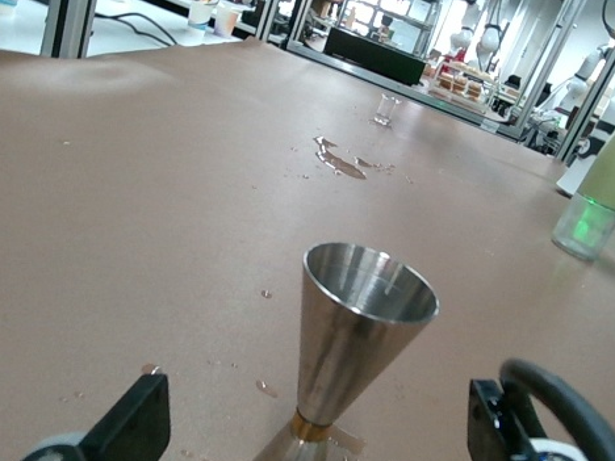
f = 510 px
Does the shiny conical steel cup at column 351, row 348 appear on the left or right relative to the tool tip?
Right.
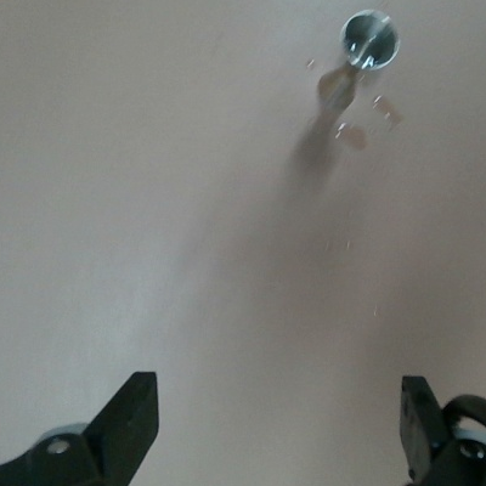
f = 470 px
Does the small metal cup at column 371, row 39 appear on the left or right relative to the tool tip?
Right.
